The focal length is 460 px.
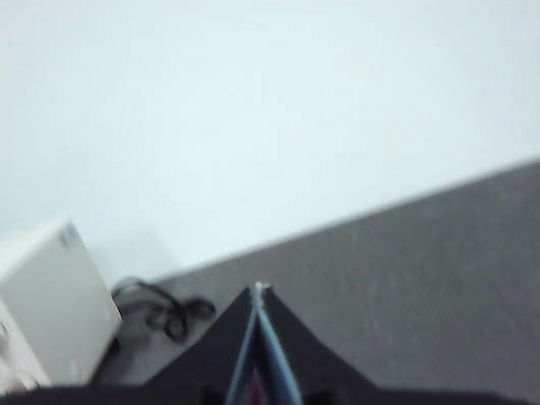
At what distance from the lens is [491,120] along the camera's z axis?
78.0 centimetres

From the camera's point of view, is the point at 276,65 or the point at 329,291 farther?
the point at 276,65

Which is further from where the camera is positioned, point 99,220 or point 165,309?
point 99,220

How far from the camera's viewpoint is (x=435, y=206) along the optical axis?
780 mm

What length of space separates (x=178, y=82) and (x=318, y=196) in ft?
1.03

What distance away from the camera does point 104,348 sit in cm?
62.9

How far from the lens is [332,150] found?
2.648ft

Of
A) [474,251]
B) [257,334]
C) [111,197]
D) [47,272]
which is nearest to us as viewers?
[257,334]

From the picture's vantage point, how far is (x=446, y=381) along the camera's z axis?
418 millimetres

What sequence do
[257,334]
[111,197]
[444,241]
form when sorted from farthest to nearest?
1. [111,197]
2. [444,241]
3. [257,334]

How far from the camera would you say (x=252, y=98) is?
0.78m

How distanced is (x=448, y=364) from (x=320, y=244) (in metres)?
0.38

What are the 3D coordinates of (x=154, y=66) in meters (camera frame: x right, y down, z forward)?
(-0.191, -0.224, 0.759)

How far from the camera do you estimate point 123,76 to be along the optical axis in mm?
763

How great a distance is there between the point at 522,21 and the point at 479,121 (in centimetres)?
16.0

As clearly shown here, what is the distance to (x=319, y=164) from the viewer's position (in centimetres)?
81.6

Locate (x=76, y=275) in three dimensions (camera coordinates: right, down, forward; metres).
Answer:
(-0.261, 0.099, 0.616)

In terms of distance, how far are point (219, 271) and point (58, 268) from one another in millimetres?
304

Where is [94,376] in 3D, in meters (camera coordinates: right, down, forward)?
(-0.241, 0.239, 0.624)

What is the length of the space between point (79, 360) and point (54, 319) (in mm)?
63

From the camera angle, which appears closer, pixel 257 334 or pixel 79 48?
pixel 257 334

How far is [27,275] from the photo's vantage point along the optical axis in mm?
519

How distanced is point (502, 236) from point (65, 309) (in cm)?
57.3
